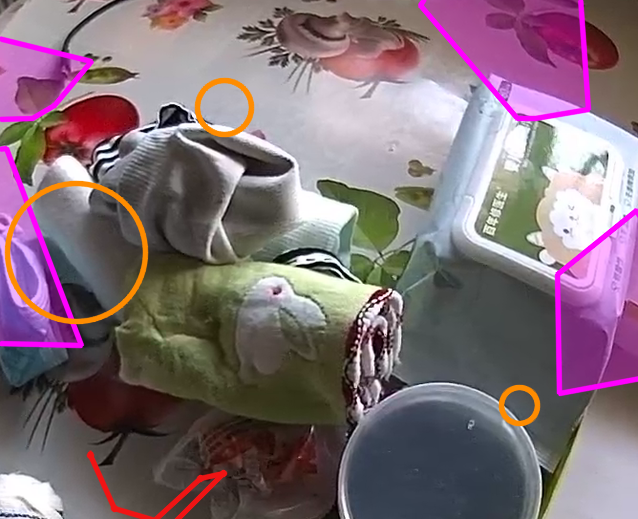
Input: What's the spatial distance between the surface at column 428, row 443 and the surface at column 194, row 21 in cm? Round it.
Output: 35
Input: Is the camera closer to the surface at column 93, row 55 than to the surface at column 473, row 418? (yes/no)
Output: No
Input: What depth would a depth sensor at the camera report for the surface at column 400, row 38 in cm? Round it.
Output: 39
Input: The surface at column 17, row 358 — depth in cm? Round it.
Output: 25
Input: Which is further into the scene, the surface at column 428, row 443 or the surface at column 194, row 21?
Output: surface at column 194, row 21
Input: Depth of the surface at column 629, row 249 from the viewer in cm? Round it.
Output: 23
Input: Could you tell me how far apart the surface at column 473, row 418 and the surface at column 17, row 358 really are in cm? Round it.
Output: 21
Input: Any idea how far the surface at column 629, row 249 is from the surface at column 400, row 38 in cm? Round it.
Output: 23
